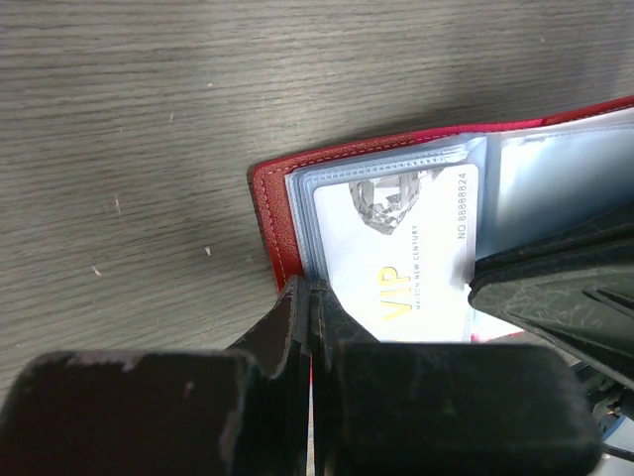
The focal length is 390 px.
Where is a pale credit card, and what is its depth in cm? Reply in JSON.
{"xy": [397, 232], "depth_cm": 13.3}
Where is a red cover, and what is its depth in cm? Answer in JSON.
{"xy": [267, 182], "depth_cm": 13.0}
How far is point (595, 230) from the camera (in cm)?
12.7
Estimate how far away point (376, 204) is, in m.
0.13
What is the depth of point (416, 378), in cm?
3.3
